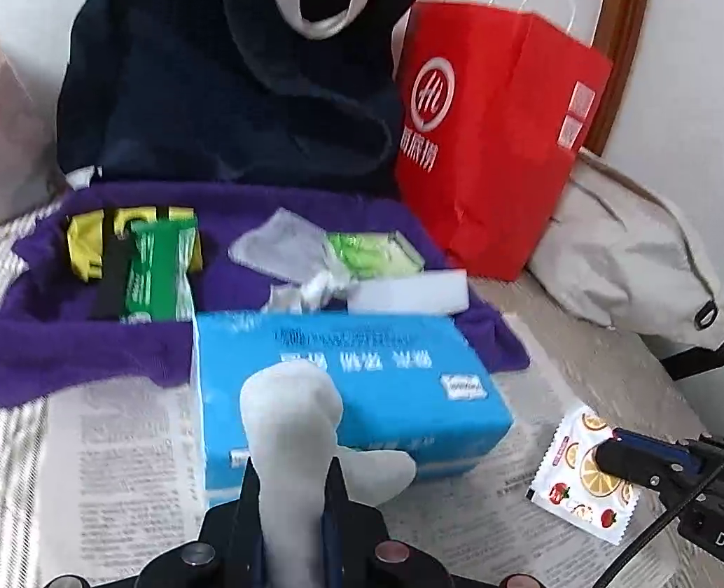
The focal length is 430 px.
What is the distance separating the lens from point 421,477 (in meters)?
0.217

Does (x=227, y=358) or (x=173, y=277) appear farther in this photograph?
(x=173, y=277)

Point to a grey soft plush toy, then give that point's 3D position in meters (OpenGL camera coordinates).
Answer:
(290, 448), at (-0.015, -0.033, -0.088)

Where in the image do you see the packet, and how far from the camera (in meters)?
(587, 477), 0.197 meters

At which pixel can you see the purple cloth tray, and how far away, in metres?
(227, 294), 0.305 metres

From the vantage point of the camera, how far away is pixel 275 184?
1.344ft

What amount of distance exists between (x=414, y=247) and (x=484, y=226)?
0.250 ft

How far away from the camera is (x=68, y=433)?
18.4 cm

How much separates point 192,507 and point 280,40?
1.299ft

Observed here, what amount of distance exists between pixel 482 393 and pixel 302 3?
0.342 meters

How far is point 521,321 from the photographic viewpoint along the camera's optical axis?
0.389 meters

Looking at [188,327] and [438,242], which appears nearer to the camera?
[188,327]

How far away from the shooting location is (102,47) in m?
0.339

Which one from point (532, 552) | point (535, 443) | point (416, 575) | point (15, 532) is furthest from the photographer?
point (535, 443)

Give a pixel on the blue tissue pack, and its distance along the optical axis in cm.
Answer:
(397, 395), 19.6 cm

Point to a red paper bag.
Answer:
[493, 127]

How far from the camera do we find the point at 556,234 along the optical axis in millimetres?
465

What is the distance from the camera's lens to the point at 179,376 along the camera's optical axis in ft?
0.756

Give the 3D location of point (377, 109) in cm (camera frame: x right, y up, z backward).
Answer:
(2.4, 21.0, -45.8)

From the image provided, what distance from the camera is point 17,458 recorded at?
0.160 meters

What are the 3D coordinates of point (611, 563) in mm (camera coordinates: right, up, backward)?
(170, -158, -201)

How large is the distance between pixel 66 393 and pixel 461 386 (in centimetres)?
22.4

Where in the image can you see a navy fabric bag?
[241, 55]
